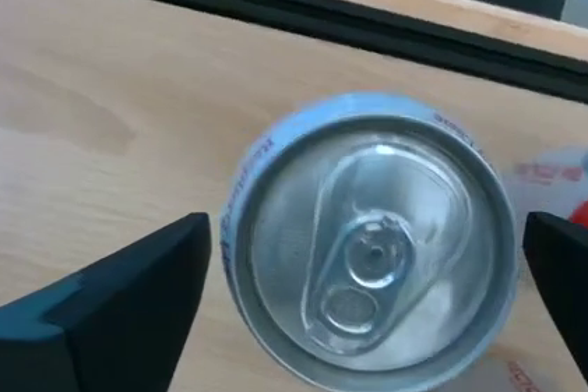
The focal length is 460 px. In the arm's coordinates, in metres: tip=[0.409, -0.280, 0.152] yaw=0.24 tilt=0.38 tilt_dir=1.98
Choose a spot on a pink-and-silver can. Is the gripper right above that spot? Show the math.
Pink-and-silver can: at (373, 253)
Going straight down, the gripper lands at: (382, 240)
Error right in the image ≈ -0.002 m
Error up in the image ≈ 0.000 m
Image right, in the arm's axes = (cos(yaw), sin(yaw)) = (cos(0.24), sin(0.24)) = (0.971, 0.238)
Image up, in the arm's axes = (-sin(yaw), cos(yaw)) = (-0.238, 0.971)
Move = error right × image right + error up × image up = -0.002 × (0.971, 0.238) + 0.000 × (-0.238, 0.971) = (-0.002, 0.000) m
New position = tip + move = (0.409, -0.280) + (-0.002, 0.000) = (0.407, -0.280) m
Distance to move = √((-0.002)² + 0.000²) = 0.002 m
Lined up (within 0.02 m)? 0.002 < 0.02, so yes
